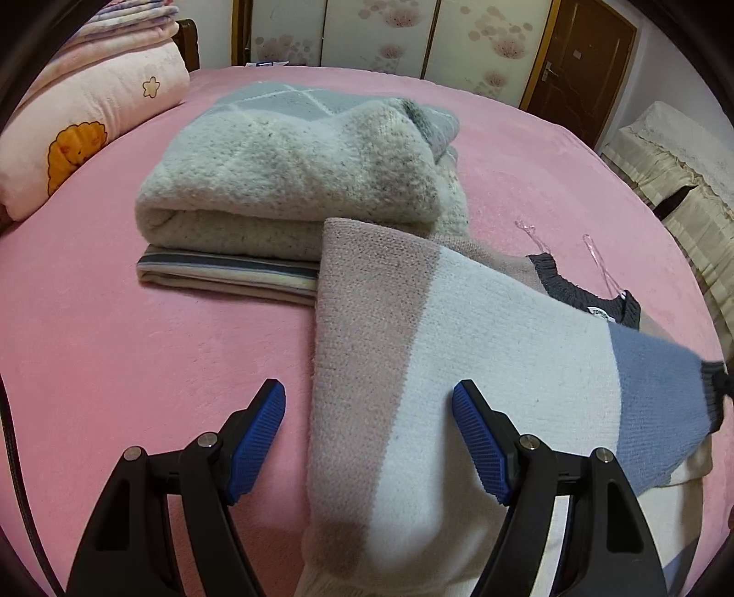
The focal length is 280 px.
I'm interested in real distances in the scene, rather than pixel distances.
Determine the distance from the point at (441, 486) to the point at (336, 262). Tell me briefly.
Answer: Roughly 11.0 cm in a straight line.
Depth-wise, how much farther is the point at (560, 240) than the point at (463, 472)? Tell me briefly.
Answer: The point at (560, 240) is 12.0 cm farther back.
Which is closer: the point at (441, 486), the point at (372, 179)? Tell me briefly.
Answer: The point at (441, 486).
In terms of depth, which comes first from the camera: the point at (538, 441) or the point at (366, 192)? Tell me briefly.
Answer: The point at (538, 441) is in front.
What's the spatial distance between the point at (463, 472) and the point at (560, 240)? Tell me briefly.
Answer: That's roughly 23.8 cm.
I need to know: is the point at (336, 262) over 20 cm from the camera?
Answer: Nope.
